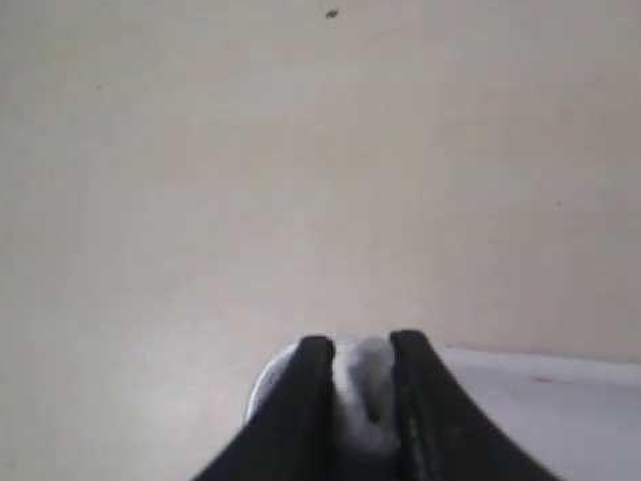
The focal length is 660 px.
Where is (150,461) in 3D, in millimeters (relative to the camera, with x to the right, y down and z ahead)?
(-79, 102, 322)

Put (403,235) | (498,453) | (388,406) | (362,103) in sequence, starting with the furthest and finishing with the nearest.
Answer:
(362,103) > (403,235) > (388,406) > (498,453)

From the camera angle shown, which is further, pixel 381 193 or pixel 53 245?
pixel 53 245

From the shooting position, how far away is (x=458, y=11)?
0.295 meters

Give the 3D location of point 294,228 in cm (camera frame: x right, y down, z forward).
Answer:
(-1.2, -0.6, 31.3)

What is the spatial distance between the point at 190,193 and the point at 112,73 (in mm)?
129

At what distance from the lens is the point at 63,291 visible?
396mm

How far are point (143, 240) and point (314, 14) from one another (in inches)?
6.04

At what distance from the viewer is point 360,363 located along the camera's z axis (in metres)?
0.103

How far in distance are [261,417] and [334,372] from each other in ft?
0.056

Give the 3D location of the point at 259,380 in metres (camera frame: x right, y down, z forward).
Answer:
(-0.026, 0.060, 0.290)

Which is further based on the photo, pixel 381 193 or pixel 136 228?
pixel 136 228

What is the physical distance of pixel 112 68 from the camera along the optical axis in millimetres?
436

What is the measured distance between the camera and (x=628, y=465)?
20.7 centimetres

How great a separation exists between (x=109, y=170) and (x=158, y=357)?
0.423 feet

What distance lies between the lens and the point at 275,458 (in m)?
0.080

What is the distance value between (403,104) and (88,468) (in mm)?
234

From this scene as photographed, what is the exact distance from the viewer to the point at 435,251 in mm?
268

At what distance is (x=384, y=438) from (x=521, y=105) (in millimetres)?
200

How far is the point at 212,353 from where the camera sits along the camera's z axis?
320 mm

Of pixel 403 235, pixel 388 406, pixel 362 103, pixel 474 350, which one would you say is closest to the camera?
pixel 388 406

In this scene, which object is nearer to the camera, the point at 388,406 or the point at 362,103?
the point at 388,406

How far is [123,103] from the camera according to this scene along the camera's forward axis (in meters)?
0.418
